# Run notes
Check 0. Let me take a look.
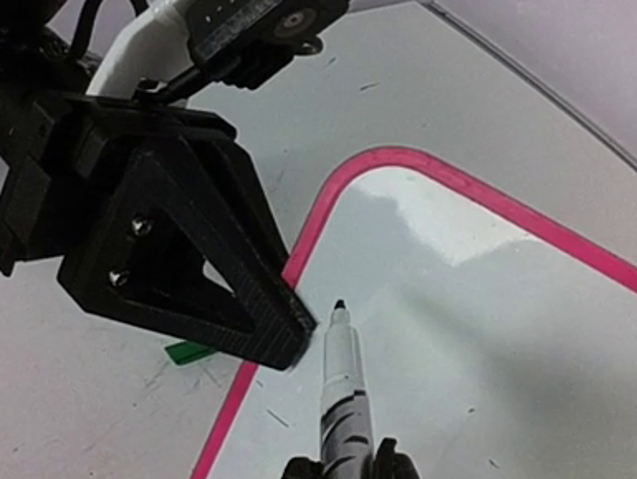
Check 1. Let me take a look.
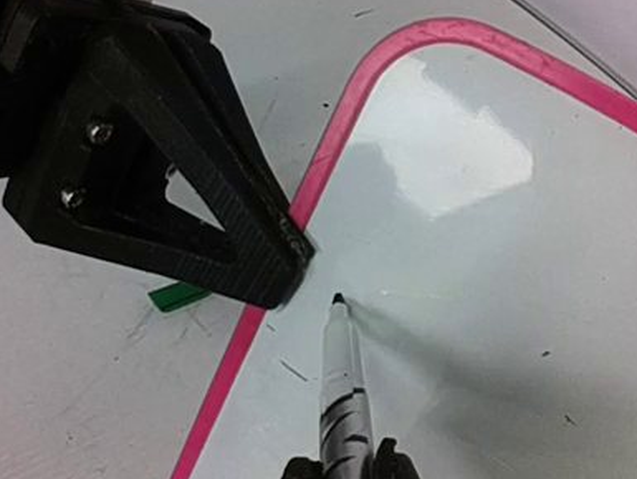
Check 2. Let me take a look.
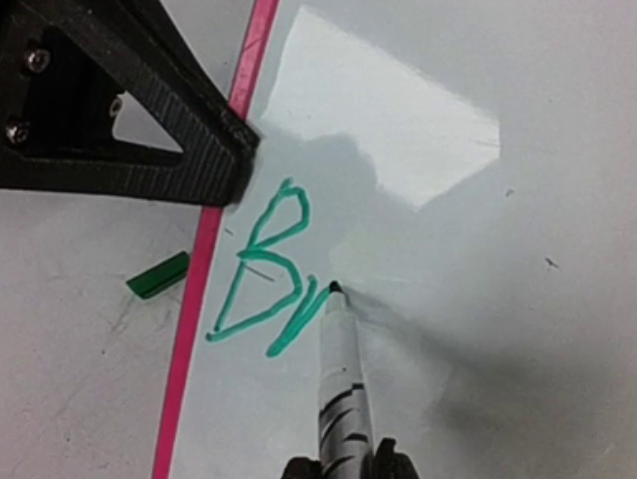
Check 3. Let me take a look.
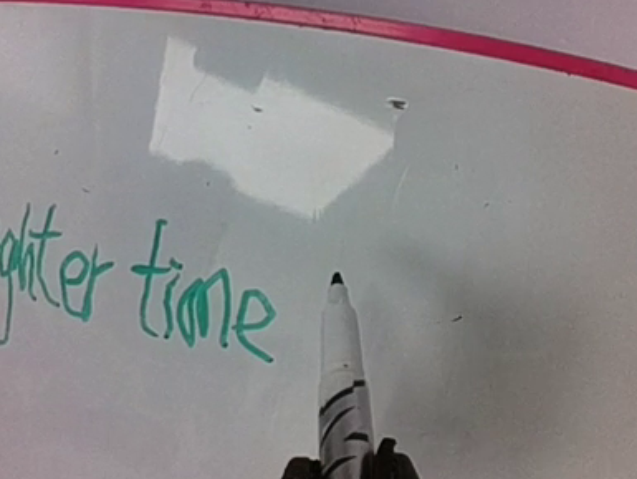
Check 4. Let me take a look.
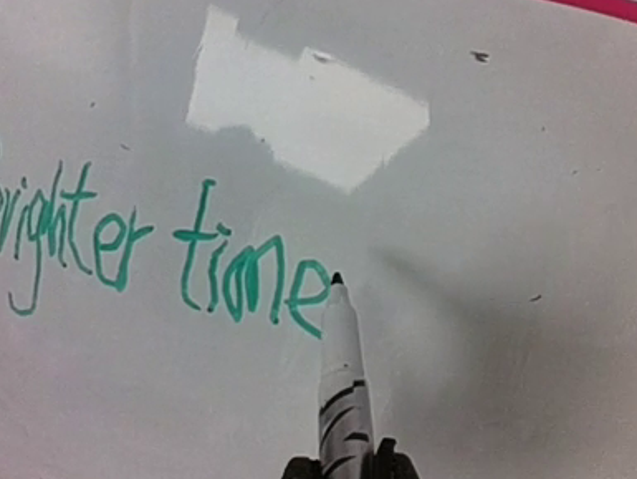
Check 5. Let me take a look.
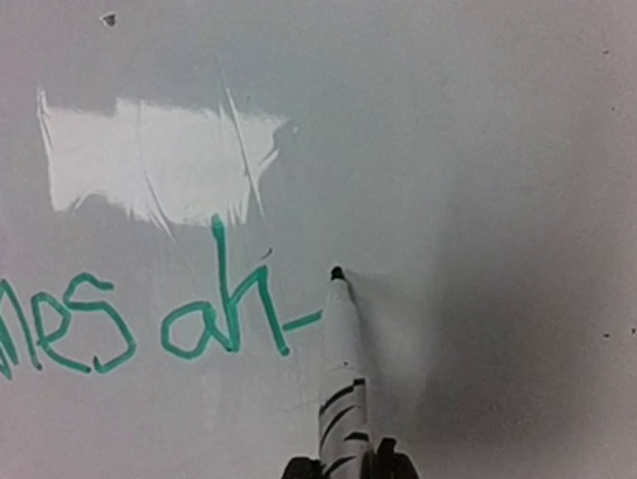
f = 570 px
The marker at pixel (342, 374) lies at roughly 113mm from the camera.
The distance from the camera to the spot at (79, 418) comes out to 153mm.
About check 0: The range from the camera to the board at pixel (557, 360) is 141mm.
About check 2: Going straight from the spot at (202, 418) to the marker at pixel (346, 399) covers 77mm.
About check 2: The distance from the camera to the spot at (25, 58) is 129mm.
